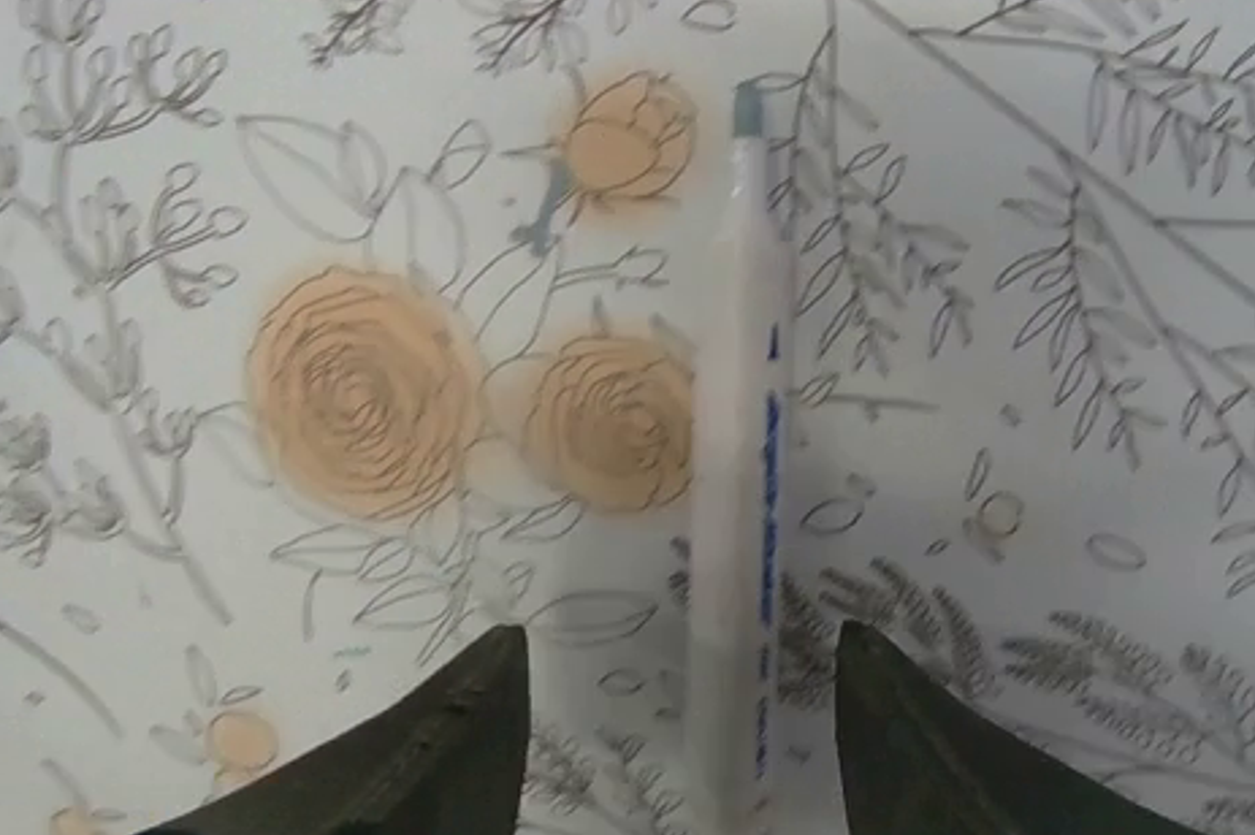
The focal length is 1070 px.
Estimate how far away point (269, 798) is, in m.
0.09
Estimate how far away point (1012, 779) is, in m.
0.09
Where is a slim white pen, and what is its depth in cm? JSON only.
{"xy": [741, 351], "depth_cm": 15.1}
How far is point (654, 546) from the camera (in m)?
0.16
